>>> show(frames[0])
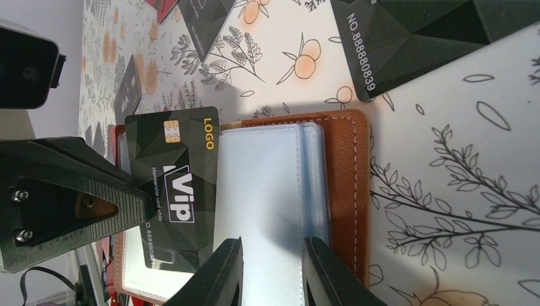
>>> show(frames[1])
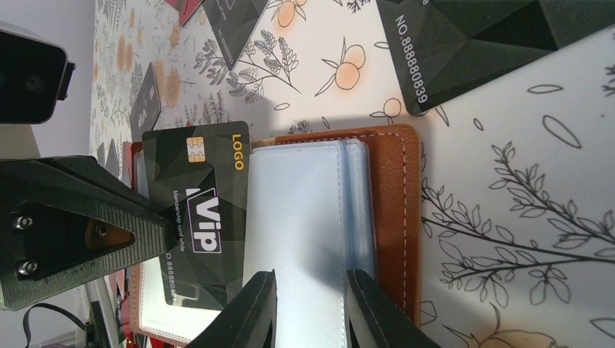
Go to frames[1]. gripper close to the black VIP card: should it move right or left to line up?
left
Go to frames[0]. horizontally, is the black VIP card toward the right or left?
left
